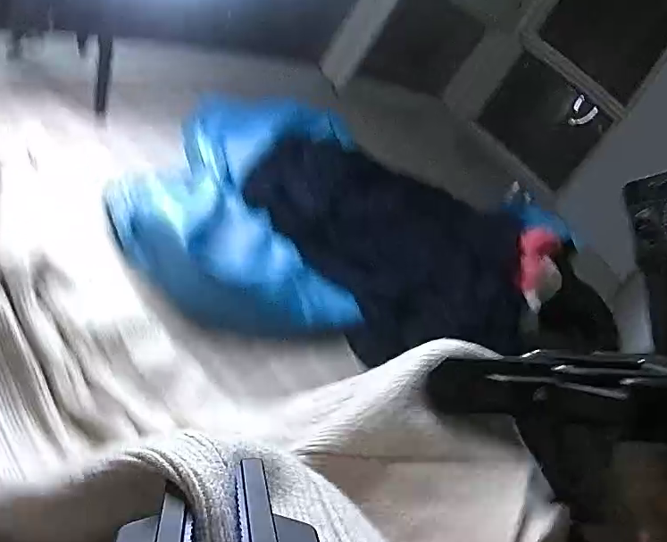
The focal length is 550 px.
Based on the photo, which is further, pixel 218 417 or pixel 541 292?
pixel 541 292

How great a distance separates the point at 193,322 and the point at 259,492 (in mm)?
309

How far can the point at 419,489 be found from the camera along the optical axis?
0.170 meters

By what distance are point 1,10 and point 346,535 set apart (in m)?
0.664

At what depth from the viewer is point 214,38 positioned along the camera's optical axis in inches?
32.95

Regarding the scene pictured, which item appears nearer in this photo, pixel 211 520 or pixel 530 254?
pixel 211 520

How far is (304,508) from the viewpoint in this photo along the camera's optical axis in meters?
0.120

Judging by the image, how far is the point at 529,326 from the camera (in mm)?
620

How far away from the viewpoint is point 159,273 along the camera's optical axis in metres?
0.407

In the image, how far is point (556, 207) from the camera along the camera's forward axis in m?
1.664

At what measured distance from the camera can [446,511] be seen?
0.548 feet

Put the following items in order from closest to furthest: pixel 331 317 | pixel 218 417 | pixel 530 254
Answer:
pixel 218 417 < pixel 331 317 < pixel 530 254

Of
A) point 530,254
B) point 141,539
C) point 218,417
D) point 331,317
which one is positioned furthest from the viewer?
point 530,254

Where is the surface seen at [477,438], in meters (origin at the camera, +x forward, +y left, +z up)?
(0.191, -0.054, -0.059)

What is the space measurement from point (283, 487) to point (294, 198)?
1.503 ft

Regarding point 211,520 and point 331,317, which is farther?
point 331,317

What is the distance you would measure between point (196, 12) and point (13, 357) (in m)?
0.668

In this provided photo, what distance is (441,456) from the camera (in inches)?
7.11

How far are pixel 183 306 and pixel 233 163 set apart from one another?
0.231 metres

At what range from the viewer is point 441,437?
0.185 meters

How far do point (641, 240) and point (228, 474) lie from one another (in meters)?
0.185

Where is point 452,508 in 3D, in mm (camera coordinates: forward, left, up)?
(168, -42, -77)

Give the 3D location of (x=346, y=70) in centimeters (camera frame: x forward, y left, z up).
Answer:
(108.8, -3.8, 41.3)
